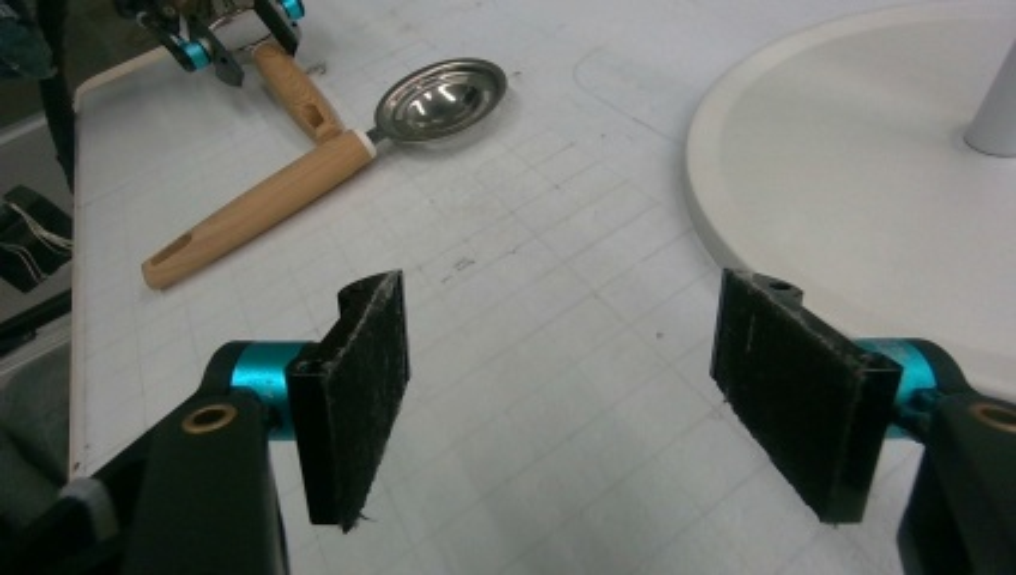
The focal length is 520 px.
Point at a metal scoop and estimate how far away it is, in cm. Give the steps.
Position in the image: (446, 97)
Edge pixels: (163, 247), (499, 69)
Apparent size = sqrt((499 - 163)^2 + (247 - 69)^2) = 380 px
Physical size: about 18.9 cm
Distance = focal length * physical size / apparent size = 520 * 18.9 / 380 = 25.9 cm
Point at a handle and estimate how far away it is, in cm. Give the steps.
Position in the image: (307, 178)
Edge pixels: (147, 279), (368, 140)
Apparent size = sqrt((368 - 147)^2 + (279 - 140)^2) = 261 px
Physical size: about 12.0 cm
Distance = focal length * physical size / apparent size = 520 * 12.0 / 261 = 23.9 cm
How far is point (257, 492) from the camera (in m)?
0.054
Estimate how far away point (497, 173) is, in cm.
24.7
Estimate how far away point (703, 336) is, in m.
0.170
